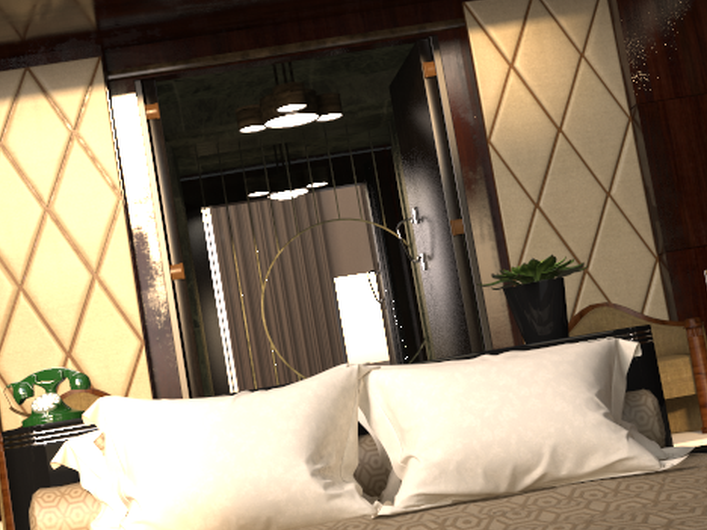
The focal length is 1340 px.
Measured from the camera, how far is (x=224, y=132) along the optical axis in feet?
23.4

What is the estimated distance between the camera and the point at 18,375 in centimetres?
525

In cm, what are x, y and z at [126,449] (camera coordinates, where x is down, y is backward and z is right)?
(34, -243, -41)

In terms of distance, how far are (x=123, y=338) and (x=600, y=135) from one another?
2.10 meters

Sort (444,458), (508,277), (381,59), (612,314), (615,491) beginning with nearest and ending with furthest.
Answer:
1. (615,491)
2. (444,458)
3. (508,277)
4. (612,314)
5. (381,59)

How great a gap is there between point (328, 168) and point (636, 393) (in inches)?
179

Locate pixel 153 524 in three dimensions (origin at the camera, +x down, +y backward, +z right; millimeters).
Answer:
(449, -2310, -346)

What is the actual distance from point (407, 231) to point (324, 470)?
502cm

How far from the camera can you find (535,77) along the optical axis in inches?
217

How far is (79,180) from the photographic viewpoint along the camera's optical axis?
5.35m

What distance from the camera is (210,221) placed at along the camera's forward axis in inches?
287

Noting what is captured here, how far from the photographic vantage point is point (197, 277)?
7251 millimetres

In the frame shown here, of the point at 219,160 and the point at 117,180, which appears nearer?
the point at 117,180

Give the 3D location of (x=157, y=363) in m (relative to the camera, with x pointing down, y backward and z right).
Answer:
(0.40, -5.42, -0.79)

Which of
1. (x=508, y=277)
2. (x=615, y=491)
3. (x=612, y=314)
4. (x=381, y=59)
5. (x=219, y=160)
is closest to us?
(x=615, y=491)

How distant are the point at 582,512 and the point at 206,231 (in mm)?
5544

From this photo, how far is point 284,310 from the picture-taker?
7.26 meters

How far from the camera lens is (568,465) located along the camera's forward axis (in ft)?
7.68

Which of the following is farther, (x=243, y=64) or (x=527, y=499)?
(x=243, y=64)

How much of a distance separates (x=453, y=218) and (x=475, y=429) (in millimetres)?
3294

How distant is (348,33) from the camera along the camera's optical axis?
562 cm

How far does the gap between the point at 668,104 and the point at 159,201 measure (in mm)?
2106

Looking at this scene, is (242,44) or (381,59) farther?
(381,59)
